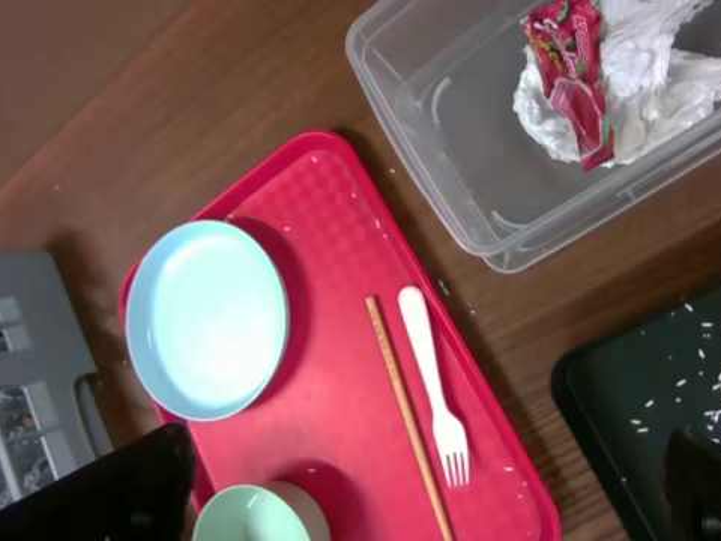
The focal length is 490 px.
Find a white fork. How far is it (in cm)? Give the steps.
Location: (446, 426)
Opposite edges: (410, 285), (463, 485)
Size in the image = sqrt((463 - 410)^2 + (485 - 285)^2) = 207 px
Actual size ≈ 16.3 cm
Depth = focal length * actual size / size in the image = 490 * 16.3 / 207 = 38.6 cm
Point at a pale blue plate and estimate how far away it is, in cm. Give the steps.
Location: (206, 329)
Opposite edges: (207, 221), (207, 420)
Size in the image = 420 - 221 = 199 px
Actual size ≈ 18.5 cm
Depth = focal length * actual size / size in the image = 490 * 18.5 / 199 = 45.6 cm
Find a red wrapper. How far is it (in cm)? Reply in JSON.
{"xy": [562, 24], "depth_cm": 35.7}
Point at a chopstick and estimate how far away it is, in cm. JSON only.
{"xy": [373, 301], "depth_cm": 41.6}
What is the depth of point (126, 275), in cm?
51.2
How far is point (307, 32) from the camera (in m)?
0.464
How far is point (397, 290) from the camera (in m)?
0.414
